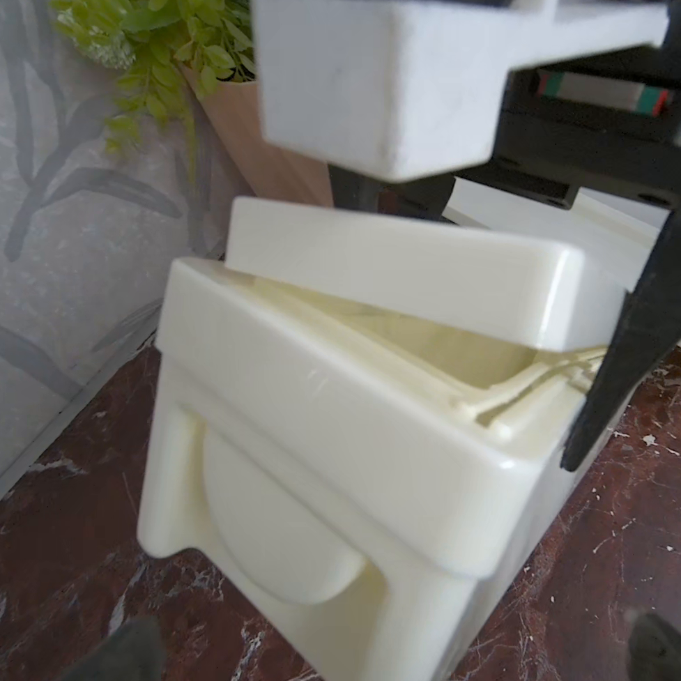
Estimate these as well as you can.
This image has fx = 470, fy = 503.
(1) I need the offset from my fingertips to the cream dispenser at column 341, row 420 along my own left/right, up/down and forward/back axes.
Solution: 0.9 cm to the left / 4.3 cm up / 0.9 cm forward
